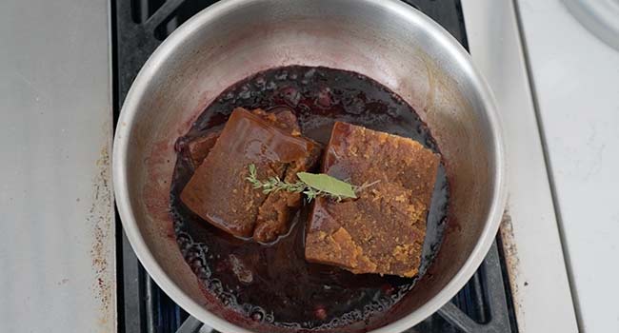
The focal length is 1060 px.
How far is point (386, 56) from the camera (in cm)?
82.4
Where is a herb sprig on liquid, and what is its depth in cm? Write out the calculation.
Position in the image: (309, 186)
Edges: (246, 179), (377, 182)
Apparent span = √((377 − 246)² + (182 − 179)²) = 131 px
Actual span ≈ 9.0 cm
Distance from the camera = focal length × actual span / apparent span = 1060 × 9.0 / 131 = 72.8 cm
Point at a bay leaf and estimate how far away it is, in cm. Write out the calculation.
Position in the image: (328, 185)
Edges: (296, 174), (356, 196)
Apparent span = √((356 − 296)² + (196 − 174)²) = 64 px
Actual span ≈ 4.4 cm
Distance from the camera = focal length × actual span / apparent span = 1060 × 4.4 / 64 = 72.9 cm
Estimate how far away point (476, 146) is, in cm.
76.2
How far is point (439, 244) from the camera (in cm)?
76.2
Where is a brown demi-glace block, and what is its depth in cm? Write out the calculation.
Position in the image: (377, 205)
Edges: (358, 272), (389, 135)
Apparent span = √((389 − 358)² + (272 − 135)²) = 140 px
Actual span ≈ 9.8 cm
Distance from the camera = focal length × actual span / apparent span = 1060 × 9.8 / 140 = 74.2 cm
